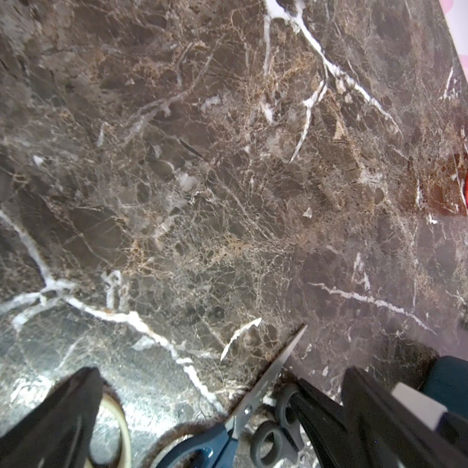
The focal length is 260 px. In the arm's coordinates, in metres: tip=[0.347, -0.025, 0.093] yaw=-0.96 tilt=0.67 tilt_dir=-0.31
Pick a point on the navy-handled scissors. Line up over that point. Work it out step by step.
Navy-handled scissors: pixel (214, 445)
Spot straight below the gripper: (152, 311)
Offset right in the picture ≈ 0.039 m
Offset up in the picture ≈ -0.097 m
Picture right, in the arm's axes = (cos(yaw), sin(yaw)) = (cos(-0.96), sin(-0.96)) = (0.574, -0.819)
Picture up, in the arm's axes = (-sin(yaw), cos(yaw)) = (0.819, 0.574)
Move = offset right * picture right + offset up * picture up = 0.039 * (0.574, -0.819) + (-0.097) * (0.819, 0.574) = (-0.057, -0.088) m
New position = tip + move = (0.347, -0.025) + (-0.057, -0.088) = (0.290, -0.113) m
Distance to move = sqrt((-0.057)^2 + (-0.088)^2) = 0.105 m
Already lined up (within 0.02 m)? 0.105 >= 0.02, so no
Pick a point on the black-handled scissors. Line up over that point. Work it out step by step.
Black-handled scissors: pixel (281, 434)
Spot straight below the gripper: (152, 311)
Offset right in the picture ≈ 0.101 m
Offset up in the picture ≈ -0.114 m
Picture right, in the arm's axes = (cos(yaw), sin(yaw)) = (cos(-0.96), sin(-0.96)) = (0.574, -0.819)
Picture up, in the arm's axes = (-sin(yaw), cos(yaw)) = (0.819, 0.574)
Move = offset right * picture right + offset up * picture up = 0.101 * (0.574, -0.819) + (-0.114) * (0.819, 0.574) = (-0.035, -0.148) m
New position = tip + move = (0.347, -0.025) + (-0.035, -0.148) = (0.312, -0.173) m
Distance to move = sqrt((-0.035)^2 + (-0.148)^2) = 0.152 m
Already lined up (within 0.02 m)? 0.152 >= 0.02, so no
